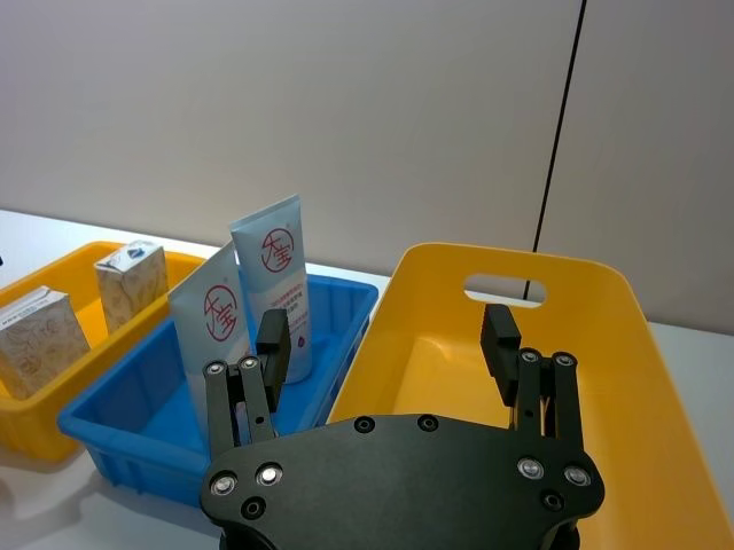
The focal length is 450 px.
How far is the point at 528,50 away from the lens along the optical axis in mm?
432

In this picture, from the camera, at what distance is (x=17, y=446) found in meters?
0.352

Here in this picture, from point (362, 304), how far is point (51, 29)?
21.83 inches

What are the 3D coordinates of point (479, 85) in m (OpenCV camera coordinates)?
(0.114, -0.193, 0.461)

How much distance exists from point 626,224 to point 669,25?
0.618 feet

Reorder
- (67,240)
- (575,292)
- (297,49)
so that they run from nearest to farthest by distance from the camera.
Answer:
(575,292)
(297,49)
(67,240)

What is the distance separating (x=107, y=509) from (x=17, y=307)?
17.1 centimetres

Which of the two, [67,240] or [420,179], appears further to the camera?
[67,240]

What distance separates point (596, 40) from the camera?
1.345 ft

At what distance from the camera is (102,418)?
339mm

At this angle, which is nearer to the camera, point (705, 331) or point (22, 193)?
point (705, 331)

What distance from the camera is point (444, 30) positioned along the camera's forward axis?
44.7 cm

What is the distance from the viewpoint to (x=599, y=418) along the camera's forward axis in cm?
36.7

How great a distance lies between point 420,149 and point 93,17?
442 millimetres

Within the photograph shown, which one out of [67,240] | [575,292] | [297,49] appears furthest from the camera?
[67,240]

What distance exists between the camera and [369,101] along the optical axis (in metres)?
0.507

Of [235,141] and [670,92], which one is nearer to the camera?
[670,92]

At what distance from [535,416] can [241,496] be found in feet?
0.288

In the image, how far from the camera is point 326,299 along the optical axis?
485mm

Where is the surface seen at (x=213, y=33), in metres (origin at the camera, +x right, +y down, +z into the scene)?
(-0.182, -0.280, 0.523)

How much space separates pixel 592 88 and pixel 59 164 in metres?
0.755

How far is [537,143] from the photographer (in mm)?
471

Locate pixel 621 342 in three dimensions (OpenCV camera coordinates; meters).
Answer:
(0.202, 0.056, 0.360)
